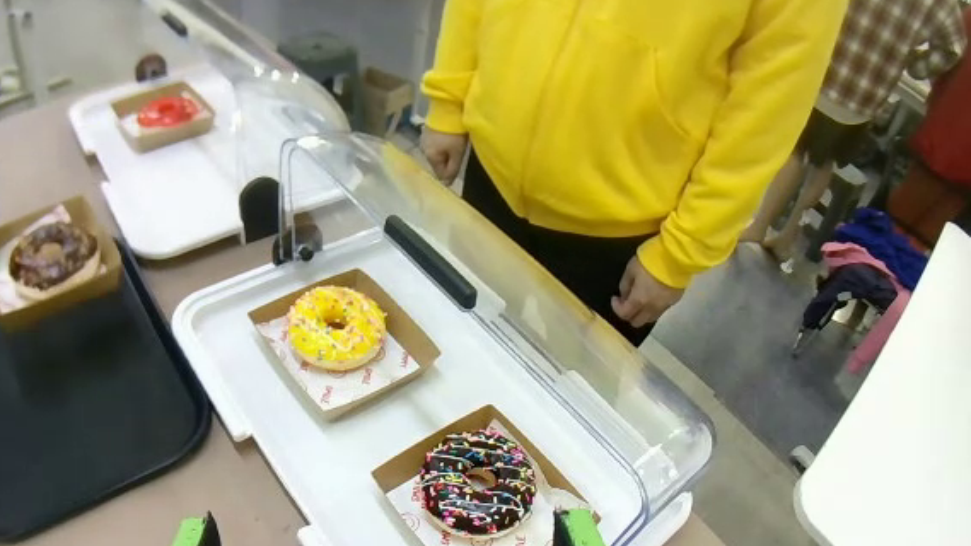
The span of the yellow donut at pixel (335, 326) from edge to edge is 9 centimetres.
Measured point to point, the black tray at pixel (62, 412) and the box at pixel (403, 328) are 34 centimetres apart.
Measured from the camera, the yellow donut at pixel (335, 326) is 58 centimetres away.
